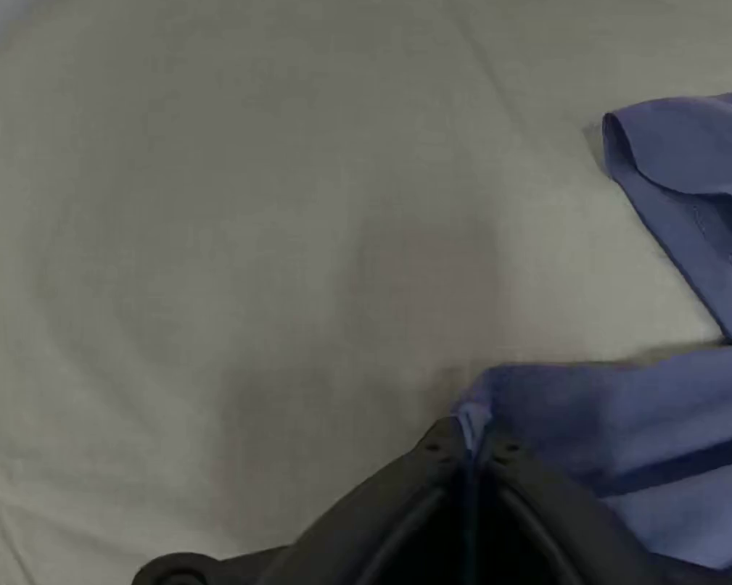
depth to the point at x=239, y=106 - 16.6 centimeters
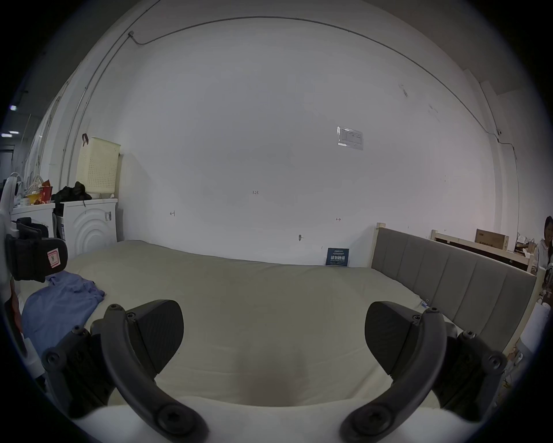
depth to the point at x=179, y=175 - 106.1 centimeters
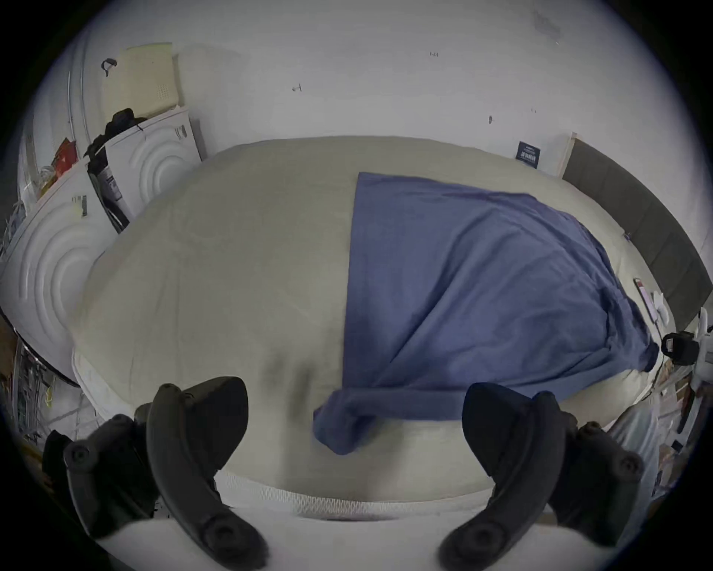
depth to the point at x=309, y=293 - 23.8 centimeters
